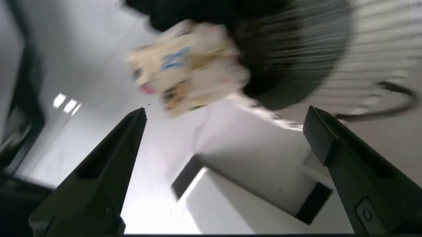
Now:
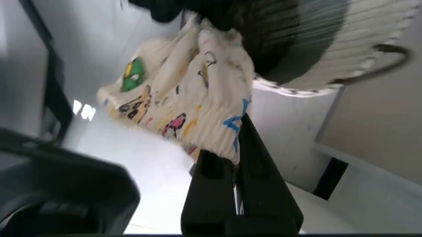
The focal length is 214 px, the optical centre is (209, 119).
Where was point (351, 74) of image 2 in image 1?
[351, 110]
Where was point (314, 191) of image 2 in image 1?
[297, 214]
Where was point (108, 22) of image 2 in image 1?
[100, 20]
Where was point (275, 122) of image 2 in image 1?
[265, 142]
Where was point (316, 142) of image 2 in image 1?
[304, 165]
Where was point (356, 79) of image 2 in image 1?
[358, 118]
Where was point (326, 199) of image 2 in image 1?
[308, 223]
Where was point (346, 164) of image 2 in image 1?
[330, 191]
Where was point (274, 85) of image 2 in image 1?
[273, 116]
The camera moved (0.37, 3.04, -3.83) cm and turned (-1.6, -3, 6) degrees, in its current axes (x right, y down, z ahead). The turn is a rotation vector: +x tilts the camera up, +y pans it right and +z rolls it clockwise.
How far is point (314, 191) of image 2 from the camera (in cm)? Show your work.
In image 1: (297, 214)
Lens distortion: small
With the camera's turn undone = (297, 214) rotated by (1.6, 3, -6) degrees = (319, 199)
Disparity in y = 199 - 191 = 8 px, too small to triangulate
Depth by eye ~ 116.8 cm
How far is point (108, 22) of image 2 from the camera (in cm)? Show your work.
In image 1: (100, 20)
Lens distortion: small
With the camera's turn undone = (100, 20) rotated by (1.6, 3, -6) degrees = (103, 27)
Disparity in x = 103 - 108 = -5 px, too small to triangulate
Depth by eye ~ 60.4 cm
